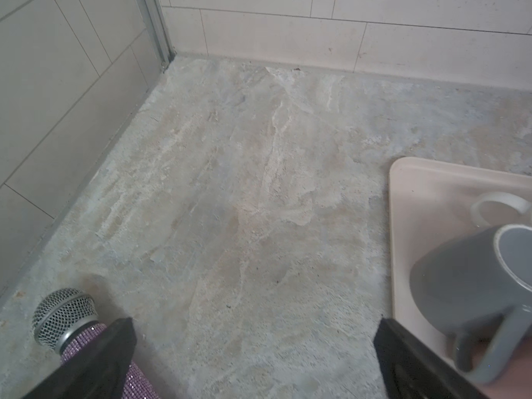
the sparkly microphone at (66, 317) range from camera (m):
0.235
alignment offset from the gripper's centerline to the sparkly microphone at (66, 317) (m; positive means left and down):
0.170, 0.119
